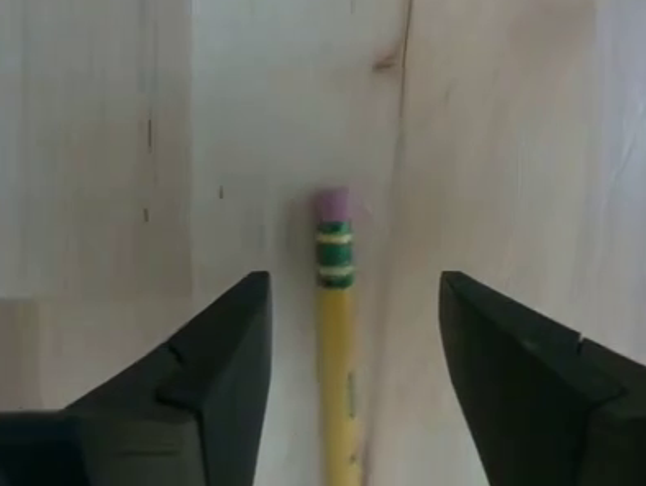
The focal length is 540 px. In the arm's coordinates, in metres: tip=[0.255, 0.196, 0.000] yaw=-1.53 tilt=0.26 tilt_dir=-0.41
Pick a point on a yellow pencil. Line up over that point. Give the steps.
Yellow pencil: at (336, 370)
Where the gripper would land: (358, 281)
Gap right in the image: about -0.005 m
Gap up in the image: about -0.020 m
Image right, in the arm's axes = (cos(yaw), sin(yaw)) = (cos(-1.53), sin(-1.53)) = (0.041, -0.999)
Image up, in the arm's axes = (-sin(yaw), cos(yaw)) = (0.999, 0.041)
Move = gap right * image right + gap up * image up = -0.005 * (0.041, -0.999) + (-0.020) * (0.999, 0.041) = (-0.020, 0.004) m
Goal = tip + move = (0.255, 0.196) + (-0.020, 0.004) = (0.235, 0.200) m
Length of the move = sqrt((-0.020)^2 + 0.004^2) = 0.02040 m
Lined up before the move (within 0.02 m)? 0.02040 >= 0.02, so no
